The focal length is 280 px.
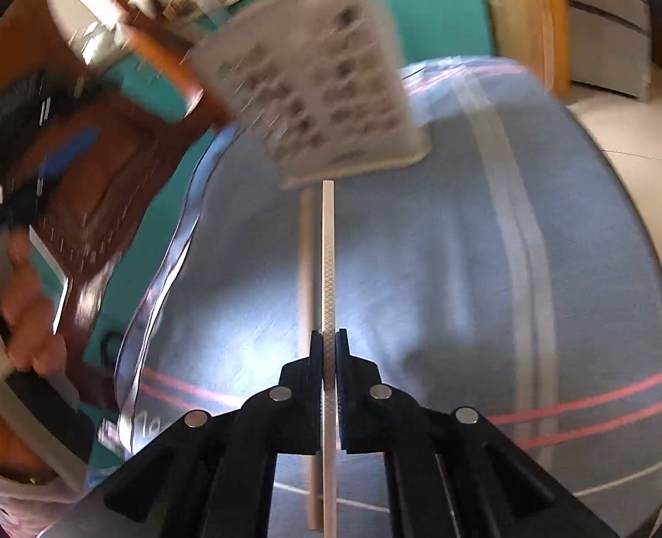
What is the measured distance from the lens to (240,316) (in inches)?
7.37

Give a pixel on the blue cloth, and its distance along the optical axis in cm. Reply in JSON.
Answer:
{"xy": [470, 269], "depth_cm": 14.0}

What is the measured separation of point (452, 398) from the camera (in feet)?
0.362

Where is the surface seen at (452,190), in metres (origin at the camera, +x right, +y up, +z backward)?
(0.083, 0.053, -0.172)

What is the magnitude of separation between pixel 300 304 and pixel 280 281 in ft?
0.088

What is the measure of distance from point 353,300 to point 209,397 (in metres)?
0.117

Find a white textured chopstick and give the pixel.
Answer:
(328, 255)

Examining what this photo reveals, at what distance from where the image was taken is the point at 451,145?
19.3 cm

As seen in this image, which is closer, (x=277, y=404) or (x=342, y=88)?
(x=277, y=404)

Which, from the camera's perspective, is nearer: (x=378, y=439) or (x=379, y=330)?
(x=378, y=439)

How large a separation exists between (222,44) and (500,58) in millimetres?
334

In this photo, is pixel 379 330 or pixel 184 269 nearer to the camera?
pixel 379 330

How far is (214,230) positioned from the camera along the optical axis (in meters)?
0.249

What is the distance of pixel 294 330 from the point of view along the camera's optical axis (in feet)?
0.541

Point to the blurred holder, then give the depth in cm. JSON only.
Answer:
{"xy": [321, 80], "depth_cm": 15.2}

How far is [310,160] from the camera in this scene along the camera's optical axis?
0.217 metres

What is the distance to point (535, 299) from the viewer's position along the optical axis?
0.114 m

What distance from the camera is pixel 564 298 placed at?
105 mm

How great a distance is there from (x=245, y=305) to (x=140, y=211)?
0.505 ft

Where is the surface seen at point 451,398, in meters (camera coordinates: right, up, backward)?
(0.056, -0.060, -0.110)
